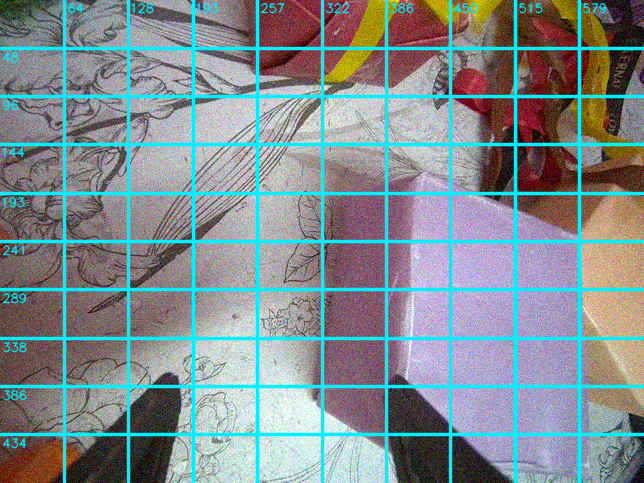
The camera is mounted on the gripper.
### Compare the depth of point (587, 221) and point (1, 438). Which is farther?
Point (587, 221)

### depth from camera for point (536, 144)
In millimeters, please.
About 330 mm

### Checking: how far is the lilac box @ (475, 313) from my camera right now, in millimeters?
About 153 mm

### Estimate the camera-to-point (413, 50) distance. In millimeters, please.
About 201 mm

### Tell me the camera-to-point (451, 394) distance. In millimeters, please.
About 141 mm

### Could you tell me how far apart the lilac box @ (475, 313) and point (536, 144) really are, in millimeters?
About 270 mm

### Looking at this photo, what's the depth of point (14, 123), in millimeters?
About 132 mm

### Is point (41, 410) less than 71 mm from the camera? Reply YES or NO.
NO

